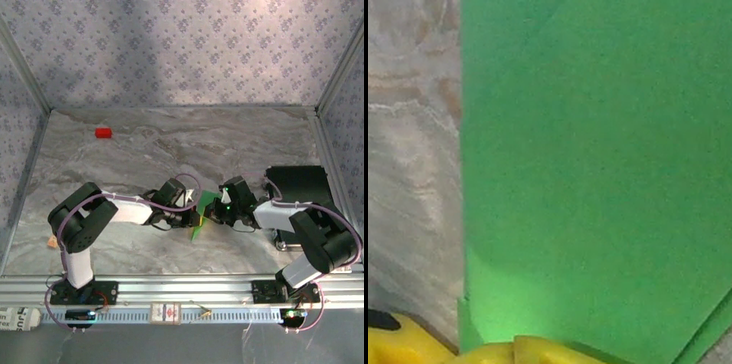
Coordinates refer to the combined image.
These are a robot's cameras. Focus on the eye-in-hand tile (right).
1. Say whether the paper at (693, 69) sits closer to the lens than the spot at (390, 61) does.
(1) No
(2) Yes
(2)
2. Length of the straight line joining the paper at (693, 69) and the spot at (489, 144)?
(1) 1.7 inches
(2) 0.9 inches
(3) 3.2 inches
(1)
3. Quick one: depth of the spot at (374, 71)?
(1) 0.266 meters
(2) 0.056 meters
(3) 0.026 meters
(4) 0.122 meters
(4)
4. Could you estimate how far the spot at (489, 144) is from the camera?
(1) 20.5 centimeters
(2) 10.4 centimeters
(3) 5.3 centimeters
(2)
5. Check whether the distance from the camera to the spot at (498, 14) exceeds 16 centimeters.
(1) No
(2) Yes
(1)
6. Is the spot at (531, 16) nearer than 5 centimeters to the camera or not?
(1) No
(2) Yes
(1)
